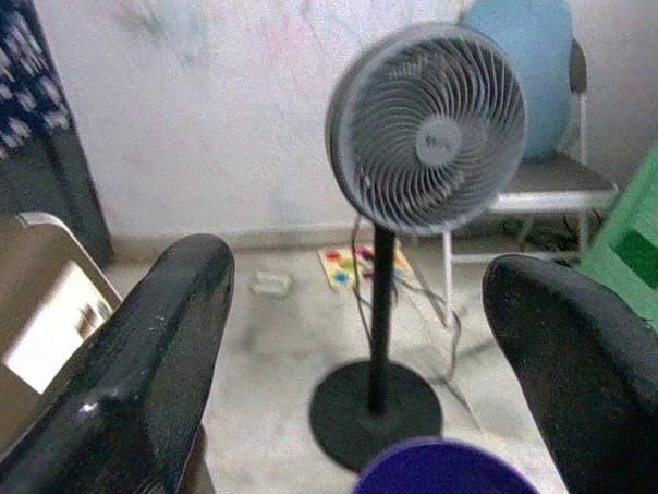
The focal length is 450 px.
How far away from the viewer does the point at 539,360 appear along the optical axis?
0.267 ft

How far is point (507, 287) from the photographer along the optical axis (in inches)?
3.77

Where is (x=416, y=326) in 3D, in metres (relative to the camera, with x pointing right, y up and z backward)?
(0.232, -0.210, -1.181)

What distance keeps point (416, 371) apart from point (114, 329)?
1066 mm

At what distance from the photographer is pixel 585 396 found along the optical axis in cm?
6.8

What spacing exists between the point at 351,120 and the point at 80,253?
0.31 metres

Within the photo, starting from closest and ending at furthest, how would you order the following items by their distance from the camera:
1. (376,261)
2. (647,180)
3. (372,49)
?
(372,49), (376,261), (647,180)

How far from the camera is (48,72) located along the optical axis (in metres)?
0.94

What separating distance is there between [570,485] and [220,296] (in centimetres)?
7.0

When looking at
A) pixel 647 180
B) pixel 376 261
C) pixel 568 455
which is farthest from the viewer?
pixel 647 180

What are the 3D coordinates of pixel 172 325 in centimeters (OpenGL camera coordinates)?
(-2.3, -1.2, -6.6)

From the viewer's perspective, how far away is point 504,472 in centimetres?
58.8

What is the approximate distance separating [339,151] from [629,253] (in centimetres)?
80.3

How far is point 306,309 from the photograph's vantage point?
123.2 cm

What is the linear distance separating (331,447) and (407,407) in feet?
0.61

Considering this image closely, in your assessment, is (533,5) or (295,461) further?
(533,5)

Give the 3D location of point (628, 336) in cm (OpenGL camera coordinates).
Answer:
(4.4, -1.3, -6.4)

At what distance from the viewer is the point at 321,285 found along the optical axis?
4.313 feet

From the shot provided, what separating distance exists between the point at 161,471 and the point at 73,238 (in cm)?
31.8

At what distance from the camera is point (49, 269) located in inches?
11.92

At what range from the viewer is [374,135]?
530 millimetres

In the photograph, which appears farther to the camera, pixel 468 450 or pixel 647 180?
pixel 647 180

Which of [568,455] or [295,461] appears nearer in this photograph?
[568,455]
